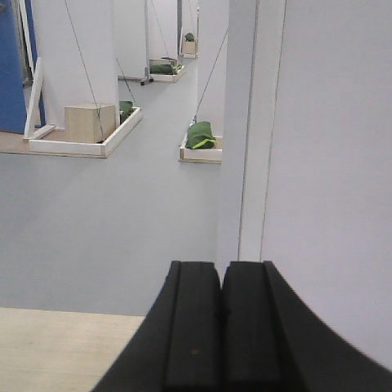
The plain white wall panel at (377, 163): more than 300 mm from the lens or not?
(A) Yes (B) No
A
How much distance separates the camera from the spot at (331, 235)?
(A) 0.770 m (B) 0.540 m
B
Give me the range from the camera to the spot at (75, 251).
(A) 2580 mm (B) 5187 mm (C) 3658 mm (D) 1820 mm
D
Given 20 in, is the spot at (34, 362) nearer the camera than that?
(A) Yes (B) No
B
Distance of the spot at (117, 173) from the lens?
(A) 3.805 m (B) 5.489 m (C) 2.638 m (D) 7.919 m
C
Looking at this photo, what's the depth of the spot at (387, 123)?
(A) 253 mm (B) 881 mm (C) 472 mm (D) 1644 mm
C
